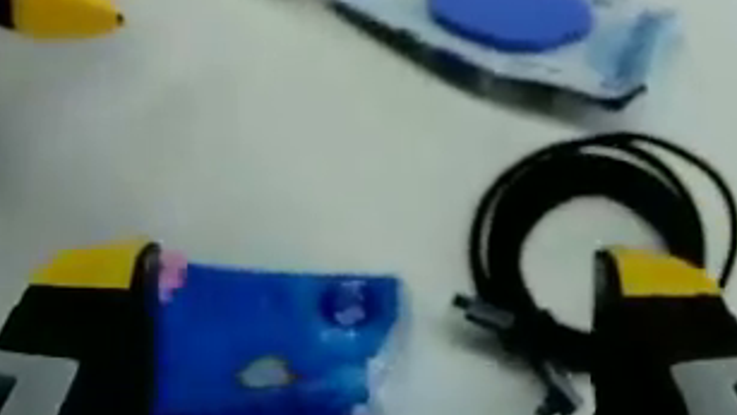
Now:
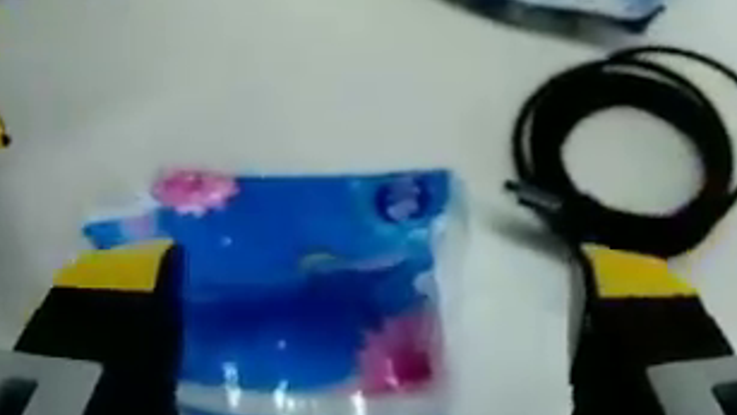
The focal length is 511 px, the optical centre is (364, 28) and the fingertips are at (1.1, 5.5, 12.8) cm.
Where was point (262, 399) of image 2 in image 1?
out of view
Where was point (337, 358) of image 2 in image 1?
out of view
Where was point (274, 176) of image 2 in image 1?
[225, 267]
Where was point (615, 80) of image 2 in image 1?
[586, 163]
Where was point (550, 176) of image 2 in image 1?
[506, 286]
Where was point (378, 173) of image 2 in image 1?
[326, 274]
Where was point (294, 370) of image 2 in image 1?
out of view
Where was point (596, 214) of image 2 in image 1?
[552, 331]
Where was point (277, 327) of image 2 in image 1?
out of view
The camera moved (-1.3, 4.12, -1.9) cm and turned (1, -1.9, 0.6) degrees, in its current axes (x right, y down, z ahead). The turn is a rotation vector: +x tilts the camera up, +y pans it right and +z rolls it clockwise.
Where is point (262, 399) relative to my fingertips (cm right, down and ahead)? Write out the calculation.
In image 1: out of view, so can't triangulate
Estimated depth: about 13.4 cm
Right of the camera: about -3.4 cm
Down from the camera: about 12.3 cm
From the fingertips = (right, down, depth) - fingertips = (-3.4, 12.3, 13.4) - (1.1, 5.5, 12.8) = (-4.5, 6.8, 0.6) cm
If I closed now, would that point be between the fingertips? no
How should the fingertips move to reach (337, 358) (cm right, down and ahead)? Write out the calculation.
In image 1: out of view, so can't triangulate
Estimated depth: about 14.2 cm
Right of the camera: about -0.9 cm
Down from the camera: about 10.9 cm
From the fingertips = (right, down, depth) - fingertips = (-0.9, 10.9, 14.2) - (1.1, 5.5, 12.8) = (-2.0, 5.4, 1.4) cm
If I closed now, would that point be between the fingertips? no
